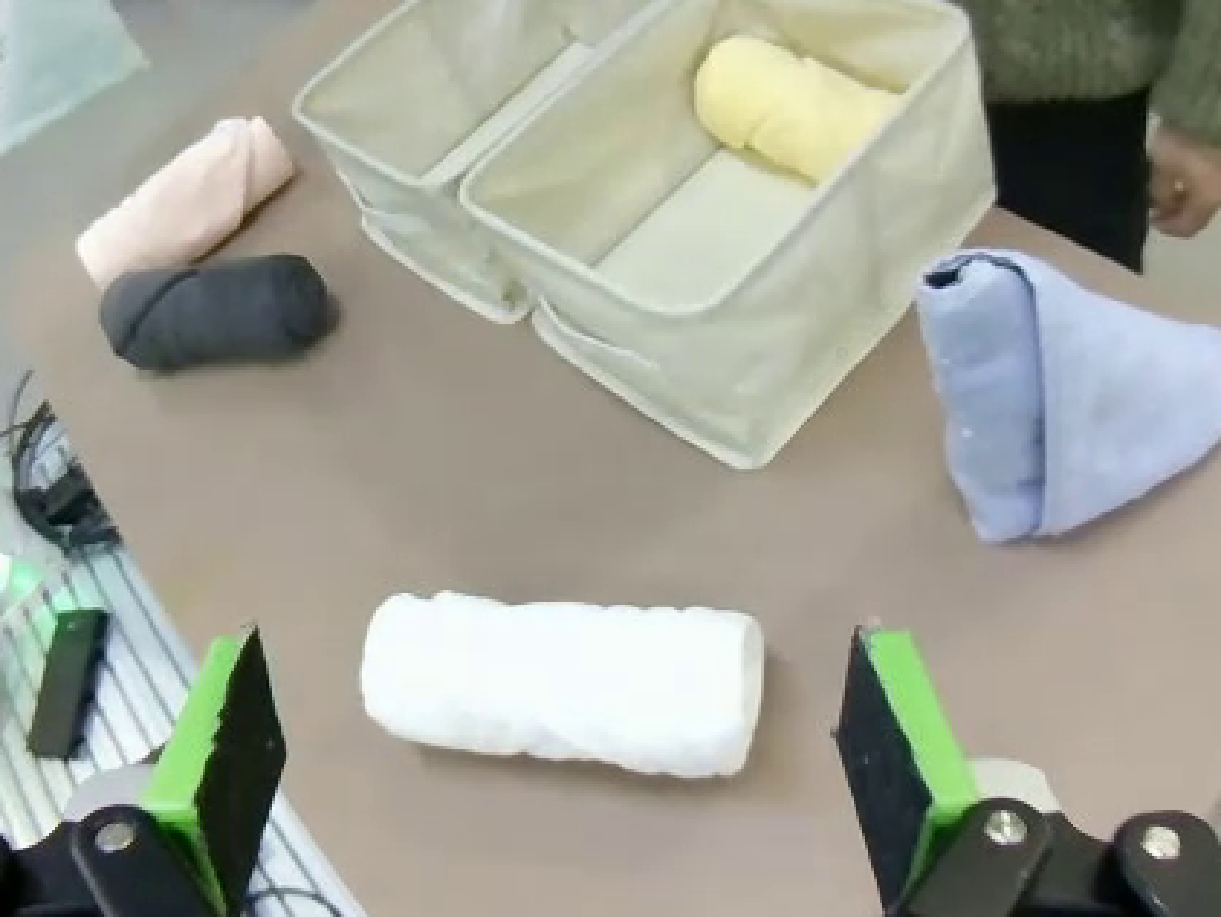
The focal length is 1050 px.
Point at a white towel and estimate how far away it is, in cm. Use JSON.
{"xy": [568, 681], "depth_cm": 49.4}
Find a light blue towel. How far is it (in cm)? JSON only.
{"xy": [1054, 391], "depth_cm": 43.7}
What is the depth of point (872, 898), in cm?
44.8
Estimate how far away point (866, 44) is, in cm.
65.4
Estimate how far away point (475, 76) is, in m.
0.887
